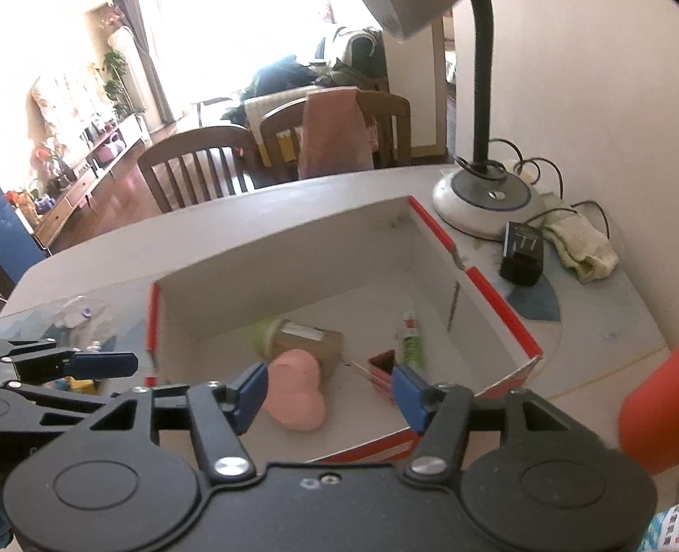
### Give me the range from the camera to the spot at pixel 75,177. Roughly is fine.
238cm

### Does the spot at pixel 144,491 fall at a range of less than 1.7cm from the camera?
nope

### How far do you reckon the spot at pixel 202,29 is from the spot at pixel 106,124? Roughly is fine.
180cm

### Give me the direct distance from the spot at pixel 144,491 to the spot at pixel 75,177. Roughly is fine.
357cm

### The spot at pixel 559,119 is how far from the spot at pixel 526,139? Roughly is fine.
14cm

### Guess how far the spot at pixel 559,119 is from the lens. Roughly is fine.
48cm

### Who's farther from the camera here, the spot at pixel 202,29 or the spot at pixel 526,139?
the spot at pixel 202,29

